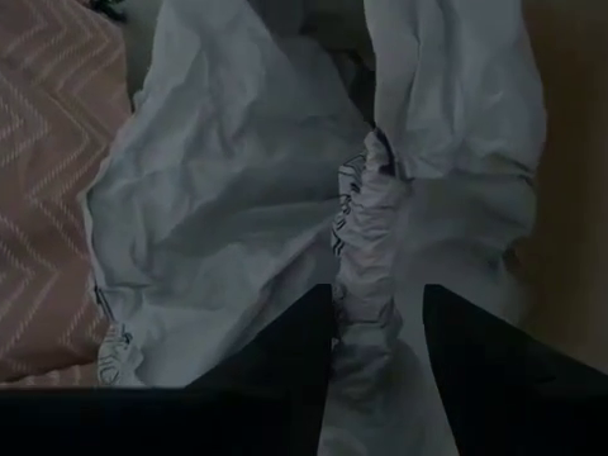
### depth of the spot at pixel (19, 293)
Approx. 86 centimeters.

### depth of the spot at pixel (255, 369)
Approx. 6 centimeters.

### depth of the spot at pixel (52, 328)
Approx. 87 centimeters.

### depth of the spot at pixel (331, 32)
Approx. 20 centimeters.

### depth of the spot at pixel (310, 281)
Approx. 15 centimeters.

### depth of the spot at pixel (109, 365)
Approx. 15 centimeters.

